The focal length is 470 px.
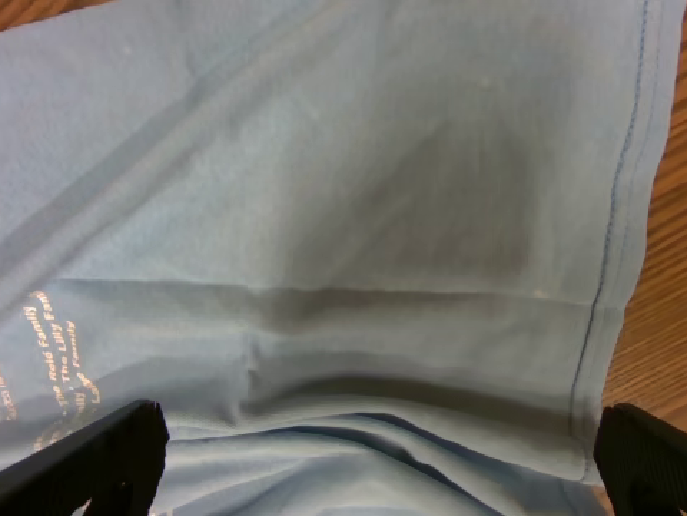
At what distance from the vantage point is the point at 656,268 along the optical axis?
187mm

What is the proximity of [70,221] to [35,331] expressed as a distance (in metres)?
0.061

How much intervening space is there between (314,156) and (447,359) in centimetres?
10.8

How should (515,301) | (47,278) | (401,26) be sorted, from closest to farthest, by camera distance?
(401,26) < (515,301) < (47,278)

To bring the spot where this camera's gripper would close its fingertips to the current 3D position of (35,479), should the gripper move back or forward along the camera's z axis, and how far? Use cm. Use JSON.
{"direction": "back", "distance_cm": 2.9}

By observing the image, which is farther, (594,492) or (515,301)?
(594,492)

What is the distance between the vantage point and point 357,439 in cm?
23.0

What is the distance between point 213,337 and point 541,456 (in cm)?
16.9

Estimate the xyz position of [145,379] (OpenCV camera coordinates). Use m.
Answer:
(-0.095, 0.058, 0.232)

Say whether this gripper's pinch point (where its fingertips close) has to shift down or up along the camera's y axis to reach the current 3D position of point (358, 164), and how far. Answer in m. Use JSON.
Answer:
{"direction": "up", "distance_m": 0.072}

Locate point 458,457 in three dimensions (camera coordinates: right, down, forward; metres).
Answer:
(0.058, 0.099, 0.227)

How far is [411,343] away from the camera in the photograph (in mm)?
211

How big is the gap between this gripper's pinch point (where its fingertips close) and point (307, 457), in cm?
15.8

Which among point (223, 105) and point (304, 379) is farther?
point (304, 379)

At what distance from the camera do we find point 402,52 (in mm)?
173

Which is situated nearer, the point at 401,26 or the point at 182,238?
the point at 401,26

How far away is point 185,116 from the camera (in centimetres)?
19.1

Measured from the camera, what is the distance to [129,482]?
0.284 ft

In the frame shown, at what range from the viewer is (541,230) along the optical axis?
7.40 inches

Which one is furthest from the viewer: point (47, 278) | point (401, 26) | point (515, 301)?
point (47, 278)

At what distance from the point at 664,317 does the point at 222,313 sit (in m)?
0.198

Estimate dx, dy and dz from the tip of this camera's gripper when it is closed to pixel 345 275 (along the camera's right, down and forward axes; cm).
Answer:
(-0.6, -2.7, 10.9)

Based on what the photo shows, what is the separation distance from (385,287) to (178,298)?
0.094 metres

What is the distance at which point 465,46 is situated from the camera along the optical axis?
170 mm

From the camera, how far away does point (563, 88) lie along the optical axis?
6.70 inches

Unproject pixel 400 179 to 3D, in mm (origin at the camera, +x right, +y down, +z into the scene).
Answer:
(23, -32, 188)

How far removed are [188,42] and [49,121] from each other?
0.068 m
